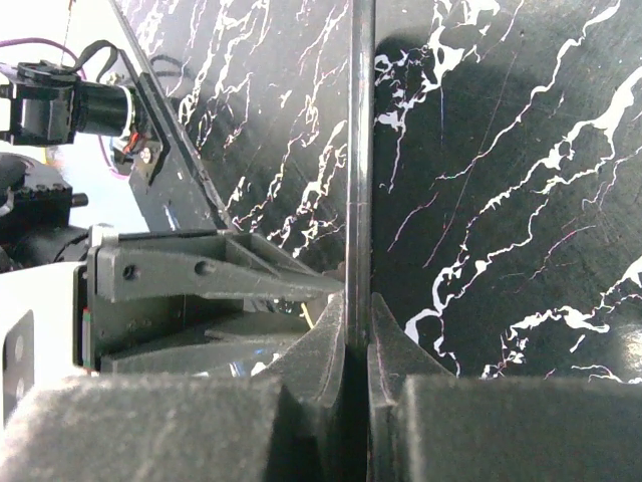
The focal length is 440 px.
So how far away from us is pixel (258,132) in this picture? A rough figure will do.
392 millimeters
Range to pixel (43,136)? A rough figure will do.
488 millimeters
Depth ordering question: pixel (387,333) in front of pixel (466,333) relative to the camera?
yes
